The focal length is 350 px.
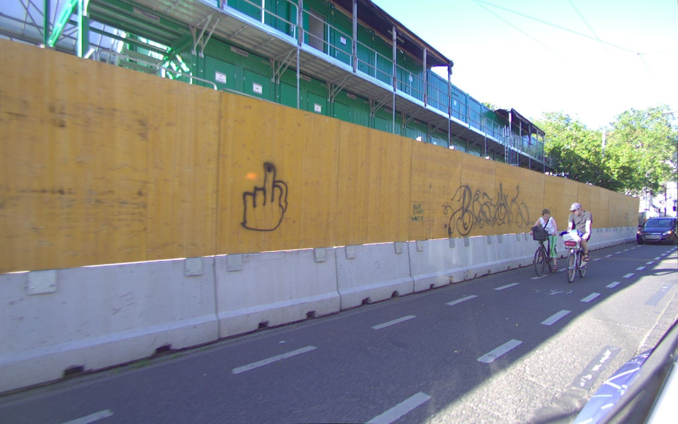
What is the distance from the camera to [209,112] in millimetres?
4325

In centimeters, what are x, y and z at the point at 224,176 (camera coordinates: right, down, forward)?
(-142, -40, 453)

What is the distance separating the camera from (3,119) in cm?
311

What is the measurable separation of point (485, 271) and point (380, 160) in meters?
4.59

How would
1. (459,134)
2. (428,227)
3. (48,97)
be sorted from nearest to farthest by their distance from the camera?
(48,97), (428,227), (459,134)

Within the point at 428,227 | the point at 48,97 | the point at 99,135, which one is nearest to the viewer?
the point at 48,97

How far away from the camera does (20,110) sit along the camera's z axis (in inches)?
125

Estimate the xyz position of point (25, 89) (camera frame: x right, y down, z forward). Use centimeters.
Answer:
(-281, -104, 319)

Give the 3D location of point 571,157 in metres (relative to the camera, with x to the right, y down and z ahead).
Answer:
(24.30, -5.04, 35.97)

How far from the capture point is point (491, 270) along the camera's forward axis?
9.34 metres

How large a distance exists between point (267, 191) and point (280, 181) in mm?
263

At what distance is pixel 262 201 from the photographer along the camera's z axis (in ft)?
16.0

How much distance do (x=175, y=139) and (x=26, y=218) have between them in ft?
5.17

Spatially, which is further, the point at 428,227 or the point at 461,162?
the point at 461,162

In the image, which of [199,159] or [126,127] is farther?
[199,159]

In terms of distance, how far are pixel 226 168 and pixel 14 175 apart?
2041 millimetres

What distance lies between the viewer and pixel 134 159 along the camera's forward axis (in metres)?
3.84

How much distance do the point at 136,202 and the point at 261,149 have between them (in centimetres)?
168

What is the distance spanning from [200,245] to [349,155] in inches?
109

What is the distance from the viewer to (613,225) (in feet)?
63.3

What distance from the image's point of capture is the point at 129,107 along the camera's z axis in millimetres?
3777

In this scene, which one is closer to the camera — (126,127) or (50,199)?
(50,199)

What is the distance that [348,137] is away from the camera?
19.1 feet
